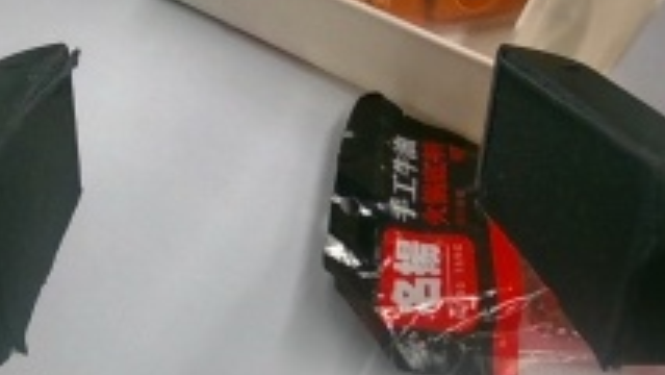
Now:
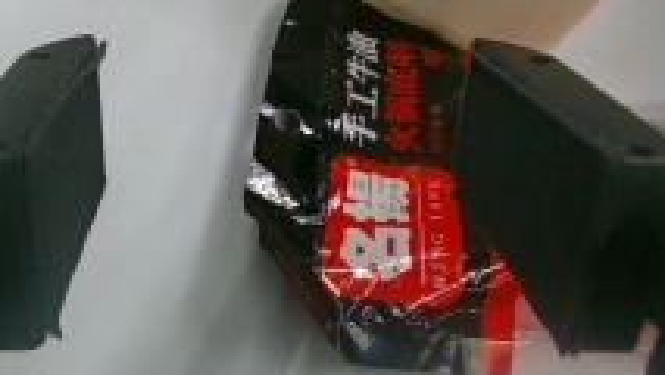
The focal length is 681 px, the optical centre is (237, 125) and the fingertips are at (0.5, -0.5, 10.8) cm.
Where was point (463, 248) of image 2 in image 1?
[478, 292]
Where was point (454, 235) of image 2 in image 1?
[471, 283]
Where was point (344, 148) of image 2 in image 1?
[393, 223]
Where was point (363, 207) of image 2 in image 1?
[407, 265]
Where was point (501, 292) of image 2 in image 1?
[509, 322]
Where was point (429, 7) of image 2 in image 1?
[452, 115]
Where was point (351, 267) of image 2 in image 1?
[399, 305]
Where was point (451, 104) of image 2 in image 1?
[471, 188]
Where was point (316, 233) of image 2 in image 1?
[374, 283]
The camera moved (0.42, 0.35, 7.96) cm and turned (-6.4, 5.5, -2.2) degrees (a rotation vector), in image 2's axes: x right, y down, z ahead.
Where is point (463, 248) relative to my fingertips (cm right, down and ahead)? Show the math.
Match in image 1: (478, 292)
Lens distortion: small
Corrected for the turn = (478, 292) rotated by (6.4, -5.5, 2.2) degrees = (398, 217)
Disparity in x = 398 - 463 = -65 px
Pixels from centre = 398 - 237 = 161 px
Depth = (focal length · move right - pixels from centre · move ahead) / disparity = (681 · 0.42 - 161 · 7.96) / (-65) = (286.02 - 1281.56) / (-65) = -995.54 / (-65) = 15.3 cm
Right of the camera = (x - centre x) · depth / focal length = (463 - 237) · 15.3 / 681 = 5.1 cm
Down from the camera = (y - centre y) · depth / focal length = (248 - 125) · 15.3 / 681 = 2.8 cm
From the fingertips = (right, down, depth) - fingertips = (5.1, 2.8, 15.3) - (0.5, -0.5, 10.8) = (4.6, 3.3, 4.5) cm
Between the fingers? no
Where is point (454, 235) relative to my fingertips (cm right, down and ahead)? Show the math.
Match in image 1: (471, 283)
Lens distortion: small
Corrected for the turn = (471, 283) rotated by (6.4, -5.5, 2.2) degrees = (392, 209)
Disparity in x = 392 - 454 = -62 px
Pixels from centre = 392 - 237 = 155 px
Depth = (focal length · move right - pixels from centre · move ahead) / disparity = (681 · 0.42 - 155 · 7.96) / (-62) = (286.02 - 1233.8) / (-62) = -947.78 / (-62) = 15.3 cm
Right of the camera = (x - centre x) · depth / focal length = (454 - 237) · 15.3 / 681 = 4.9 cm
Down from the camera = (y - centre y) · depth / focal length = (235 - 125) · 15.3 / 681 = 2.5 cm
From the fingertips = (right, down, depth) - fingertips = (4.9, 2.5, 15.3) - (0.5, -0.5, 10.8) = (4.4, 3.0, 4.5) cm
Between the fingers? no
